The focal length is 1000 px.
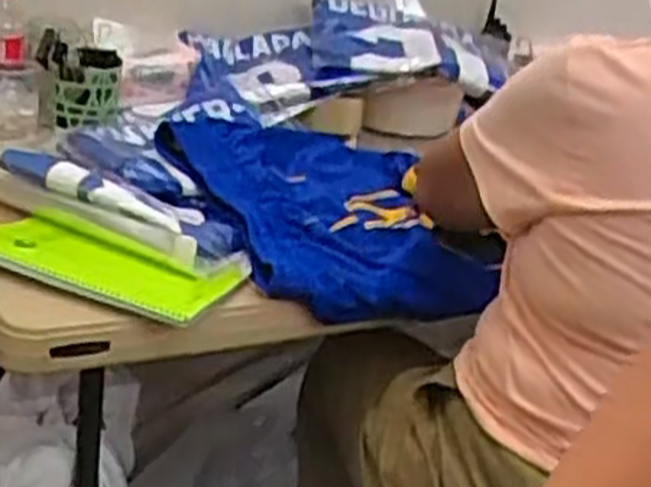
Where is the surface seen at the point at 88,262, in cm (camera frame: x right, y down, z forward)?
(-22.7, 1.8, 95.1)

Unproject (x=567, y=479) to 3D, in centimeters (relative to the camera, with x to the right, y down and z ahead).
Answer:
(8.4, 8.2, 34.9)

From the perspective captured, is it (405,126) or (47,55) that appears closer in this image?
(47,55)

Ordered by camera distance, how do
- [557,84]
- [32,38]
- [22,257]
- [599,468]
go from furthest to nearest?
[32,38]
[22,257]
[557,84]
[599,468]

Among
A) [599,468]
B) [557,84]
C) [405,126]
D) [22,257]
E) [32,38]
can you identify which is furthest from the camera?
[405,126]

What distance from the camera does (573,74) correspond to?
80.1cm

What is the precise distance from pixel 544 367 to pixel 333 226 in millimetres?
296

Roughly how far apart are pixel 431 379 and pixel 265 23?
1109 millimetres

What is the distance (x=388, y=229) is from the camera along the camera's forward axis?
109.4cm

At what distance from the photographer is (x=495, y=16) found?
1.605 metres

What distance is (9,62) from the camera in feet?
3.913

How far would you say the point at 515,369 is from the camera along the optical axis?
2.845 feet

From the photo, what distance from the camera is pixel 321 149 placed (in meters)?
1.226

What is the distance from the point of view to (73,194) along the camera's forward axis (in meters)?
1.002

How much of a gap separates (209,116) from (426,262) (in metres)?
0.334

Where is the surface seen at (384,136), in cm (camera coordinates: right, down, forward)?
(8.2, -15.1, 143.9)

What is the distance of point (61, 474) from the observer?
100.9 cm

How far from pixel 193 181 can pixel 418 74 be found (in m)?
0.393

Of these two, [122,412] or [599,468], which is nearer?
[599,468]

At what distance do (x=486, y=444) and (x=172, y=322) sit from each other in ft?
0.994

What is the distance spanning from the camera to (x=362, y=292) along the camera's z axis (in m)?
1.003

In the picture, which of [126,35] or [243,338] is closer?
[243,338]

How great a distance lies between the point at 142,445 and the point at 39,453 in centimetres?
66.6
